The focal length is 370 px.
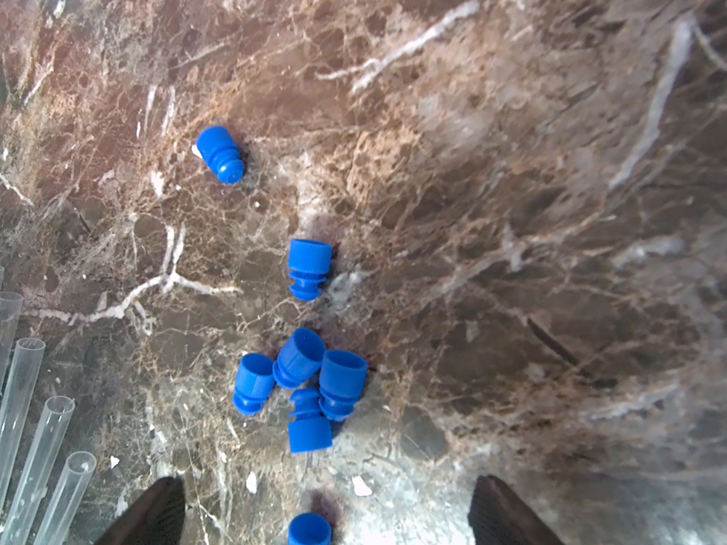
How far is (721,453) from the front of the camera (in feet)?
0.327

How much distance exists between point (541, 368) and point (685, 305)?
0.037 meters

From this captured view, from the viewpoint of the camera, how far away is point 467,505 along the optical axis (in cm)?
12.0

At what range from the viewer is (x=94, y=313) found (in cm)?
20.2

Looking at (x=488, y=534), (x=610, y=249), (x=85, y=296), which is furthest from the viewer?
(x=85, y=296)

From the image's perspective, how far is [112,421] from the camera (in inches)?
7.50

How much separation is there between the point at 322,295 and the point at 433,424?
2.29 inches

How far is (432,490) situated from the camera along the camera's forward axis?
0.125 m

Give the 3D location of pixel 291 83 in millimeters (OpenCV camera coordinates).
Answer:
(-31, -74, 156)

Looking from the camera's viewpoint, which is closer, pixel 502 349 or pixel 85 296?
pixel 502 349

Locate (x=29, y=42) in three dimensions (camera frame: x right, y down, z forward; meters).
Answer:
(-0.244, -0.156, 0.248)

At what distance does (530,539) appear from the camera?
2.85 inches

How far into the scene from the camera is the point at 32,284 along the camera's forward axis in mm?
232

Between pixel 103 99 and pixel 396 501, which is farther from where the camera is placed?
pixel 103 99

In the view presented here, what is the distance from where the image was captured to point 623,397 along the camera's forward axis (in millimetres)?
107

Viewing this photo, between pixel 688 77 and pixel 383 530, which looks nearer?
pixel 688 77

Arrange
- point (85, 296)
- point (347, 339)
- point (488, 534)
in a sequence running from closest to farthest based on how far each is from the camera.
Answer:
point (488, 534), point (347, 339), point (85, 296)

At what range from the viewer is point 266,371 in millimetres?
140

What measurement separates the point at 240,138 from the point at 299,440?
0.123m

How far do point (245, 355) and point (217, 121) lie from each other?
0.104 metres

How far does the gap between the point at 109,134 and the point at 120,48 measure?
46 mm

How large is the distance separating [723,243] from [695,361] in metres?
0.028

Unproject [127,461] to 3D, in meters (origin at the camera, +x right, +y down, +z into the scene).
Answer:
(-0.127, 0.095, 0.184)
